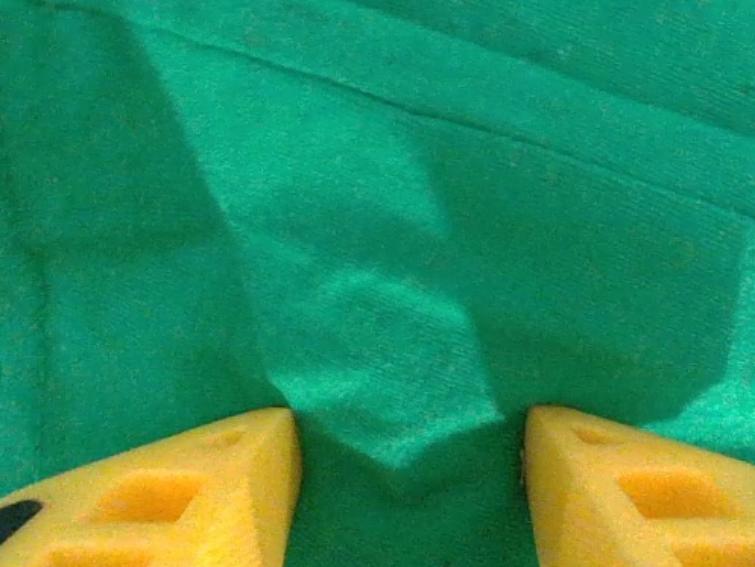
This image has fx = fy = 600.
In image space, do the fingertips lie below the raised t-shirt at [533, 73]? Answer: Yes.
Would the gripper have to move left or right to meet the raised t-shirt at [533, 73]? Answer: Right.
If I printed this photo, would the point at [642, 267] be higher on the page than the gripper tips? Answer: Yes.
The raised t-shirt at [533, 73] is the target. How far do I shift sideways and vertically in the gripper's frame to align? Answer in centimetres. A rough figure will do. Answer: 2 centimetres right / 5 centimetres up.
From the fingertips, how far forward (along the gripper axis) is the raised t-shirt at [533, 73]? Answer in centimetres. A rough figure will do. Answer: About 2 centimetres.
